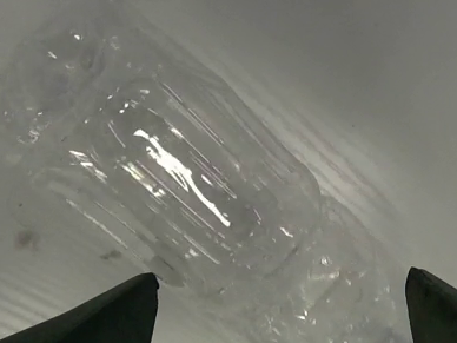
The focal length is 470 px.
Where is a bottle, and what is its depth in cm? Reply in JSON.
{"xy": [119, 127], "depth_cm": 17.6}
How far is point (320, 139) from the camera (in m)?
0.206
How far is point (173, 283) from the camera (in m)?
0.200
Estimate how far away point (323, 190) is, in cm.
21.2
